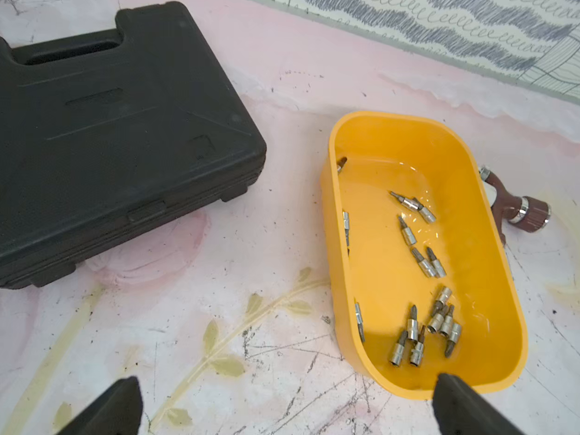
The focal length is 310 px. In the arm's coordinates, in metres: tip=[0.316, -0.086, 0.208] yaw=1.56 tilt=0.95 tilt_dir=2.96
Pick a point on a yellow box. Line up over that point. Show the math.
Yellow box: at (405, 155)
Going straight down, the gripper lands at: (237, 387)
Error right in the image ≈ 0.181 m
Error up in the image ≈ 0.230 m
Image right, in the arm's axes = (cos(yaw), sin(yaw)) = (cos(1.56), sin(1.56)) = (0.011, 1.000)
Image up, in the arm's axes = (-sin(yaw), cos(yaw)) = (-1.000, 0.011)
Move = error right × image right + error up × image up = 0.181 × (0.011, 1.000) + 0.230 × (-1.000, 0.011) = (-0.228, 0.184) m
Goal = tip + move = (0.316, -0.086) + (-0.228, 0.184) = (0.088, 0.098) m
Length of the move = √((-0.228)² + 0.184²) = 0.293 m
Lined up before the move (within 0.02 m)? 0.293 ≥ 0.02, so no
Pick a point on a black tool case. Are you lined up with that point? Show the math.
Black tool case: at (87, 136)
Going straight down, the gripper lands at: (237, 387)
Error right in the image ≈ -0.132 m
Error up in the image ≈ 0.163 m
Image right, in the arm's axes = (cos(yaw), sin(yaw)) = (cos(1.56), sin(1.56)) = (0.011, 1.000)
Image up, in the arm's axes = (-sin(yaw), cos(yaw)) = (-1.000, 0.011)
Move = error right × image right + error up × image up = -0.132 × (0.011, 1.000) + 0.163 × (-1.000, 0.011) = (-0.164, -0.130) m
Goal = tip + move = (0.316, -0.086) + (-0.164, -0.130) = (0.152, -0.216) m
Length of the move = √((-0.164)² + (-0.130)²) = 0.209 m
Lined up (within 0.02 m)? 0.209 ≥ 0.02, so no
